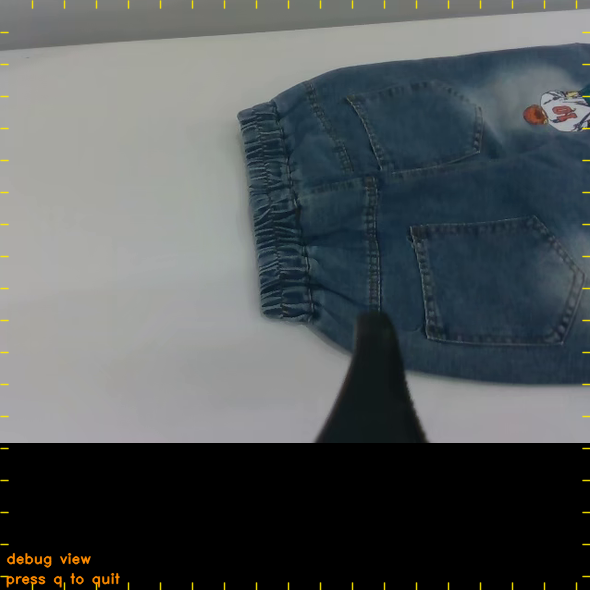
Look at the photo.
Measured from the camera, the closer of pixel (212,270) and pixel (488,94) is pixel (212,270).
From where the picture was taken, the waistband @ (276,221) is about 52 cm away.
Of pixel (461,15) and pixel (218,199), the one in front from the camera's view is pixel (218,199).
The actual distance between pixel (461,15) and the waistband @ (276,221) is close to 47 cm.
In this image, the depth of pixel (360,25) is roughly 73 cm.
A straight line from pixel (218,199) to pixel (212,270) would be 8 cm long.
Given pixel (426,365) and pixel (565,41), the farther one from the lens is pixel (565,41).
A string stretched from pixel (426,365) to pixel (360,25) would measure 46 cm.
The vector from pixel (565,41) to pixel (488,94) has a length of 17 cm.
